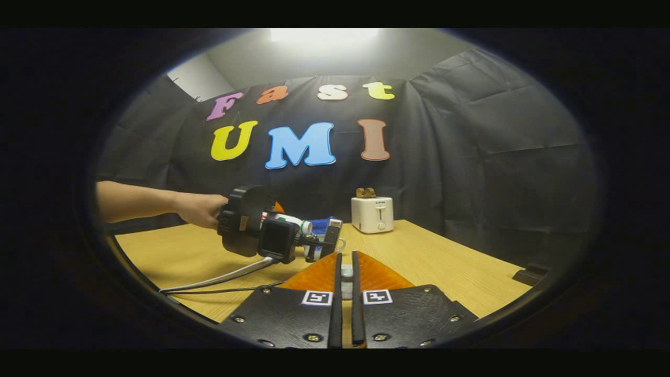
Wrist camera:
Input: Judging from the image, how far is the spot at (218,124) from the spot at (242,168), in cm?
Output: 46.6 centimeters
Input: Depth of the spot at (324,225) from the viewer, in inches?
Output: 25.7 inches
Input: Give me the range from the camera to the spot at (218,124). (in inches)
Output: 32.2 inches
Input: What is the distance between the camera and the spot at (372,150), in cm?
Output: 78.5 centimeters
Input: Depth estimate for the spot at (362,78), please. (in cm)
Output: 85.2 centimeters
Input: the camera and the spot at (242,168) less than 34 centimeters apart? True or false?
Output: false
